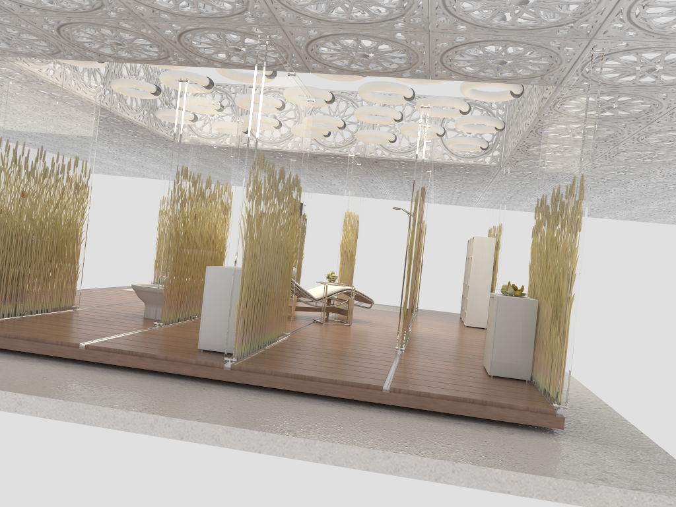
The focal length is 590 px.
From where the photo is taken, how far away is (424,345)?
6796mm

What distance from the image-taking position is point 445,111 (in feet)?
26.6

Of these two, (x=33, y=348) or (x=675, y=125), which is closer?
(x=33, y=348)

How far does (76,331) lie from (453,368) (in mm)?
3505

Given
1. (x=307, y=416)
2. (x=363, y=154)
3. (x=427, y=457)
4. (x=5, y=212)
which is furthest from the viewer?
(x=363, y=154)

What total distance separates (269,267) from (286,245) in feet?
1.90

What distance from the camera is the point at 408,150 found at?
10756 millimetres

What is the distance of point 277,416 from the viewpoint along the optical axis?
3879mm

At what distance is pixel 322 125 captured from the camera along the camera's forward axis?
9.84 metres

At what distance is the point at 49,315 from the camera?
241 inches

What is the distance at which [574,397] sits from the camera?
5555mm

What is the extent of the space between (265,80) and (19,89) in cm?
254

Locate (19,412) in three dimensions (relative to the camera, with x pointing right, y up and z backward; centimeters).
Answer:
(-206, -103, -379)

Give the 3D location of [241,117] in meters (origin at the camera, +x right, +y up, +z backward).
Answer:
(-1.61, 2.29, -9.84)

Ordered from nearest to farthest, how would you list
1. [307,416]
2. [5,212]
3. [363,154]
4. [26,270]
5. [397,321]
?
[307,416], [5,212], [26,270], [397,321], [363,154]

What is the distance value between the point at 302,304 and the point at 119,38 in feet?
19.2

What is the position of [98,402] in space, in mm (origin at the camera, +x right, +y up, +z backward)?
(-1547, -962, -3783)

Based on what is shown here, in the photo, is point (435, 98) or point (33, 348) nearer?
point (33, 348)

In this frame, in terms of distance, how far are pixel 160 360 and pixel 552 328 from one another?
10.1 ft

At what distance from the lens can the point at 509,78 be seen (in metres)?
5.62

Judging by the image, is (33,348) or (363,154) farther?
(363,154)

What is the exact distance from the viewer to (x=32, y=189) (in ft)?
18.9

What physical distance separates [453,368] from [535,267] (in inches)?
48.7
